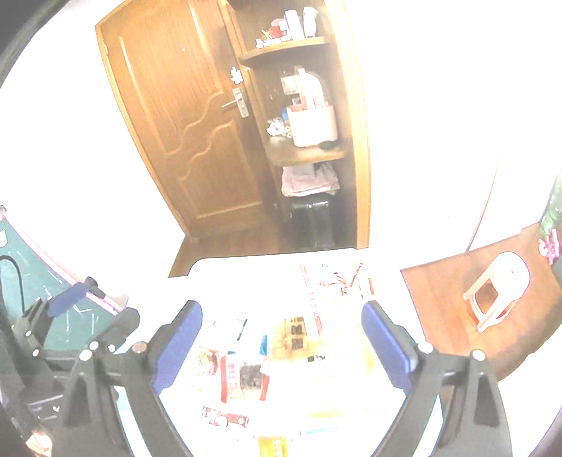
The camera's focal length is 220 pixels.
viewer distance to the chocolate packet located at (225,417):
230 mm
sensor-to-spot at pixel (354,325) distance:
281 mm
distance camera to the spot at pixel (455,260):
992 mm
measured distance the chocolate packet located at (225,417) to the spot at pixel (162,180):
1549 mm
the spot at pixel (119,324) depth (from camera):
106 mm
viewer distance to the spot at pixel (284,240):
1472 mm
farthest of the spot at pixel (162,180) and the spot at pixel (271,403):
The spot at pixel (162,180)
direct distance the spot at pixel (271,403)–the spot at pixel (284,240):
1253 mm
